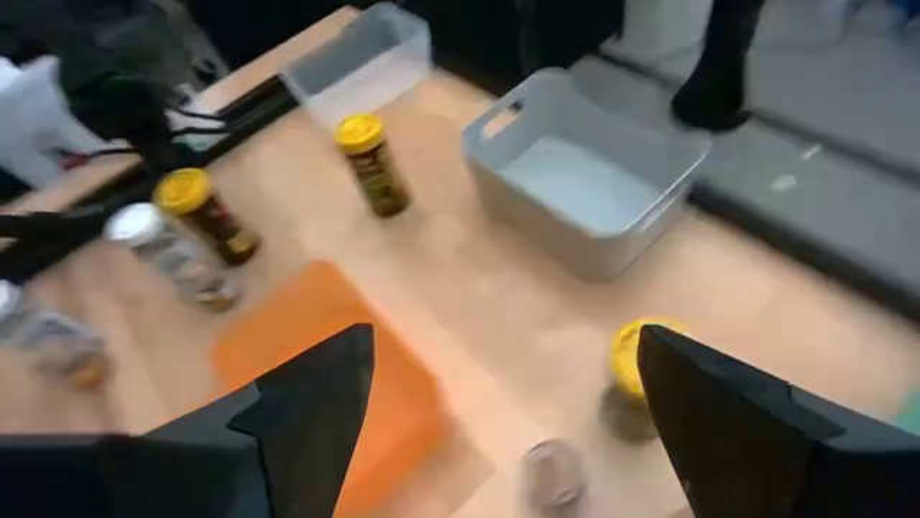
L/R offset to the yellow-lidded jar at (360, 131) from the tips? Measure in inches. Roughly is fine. left 4
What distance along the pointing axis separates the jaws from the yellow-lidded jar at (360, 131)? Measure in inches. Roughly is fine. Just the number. 14
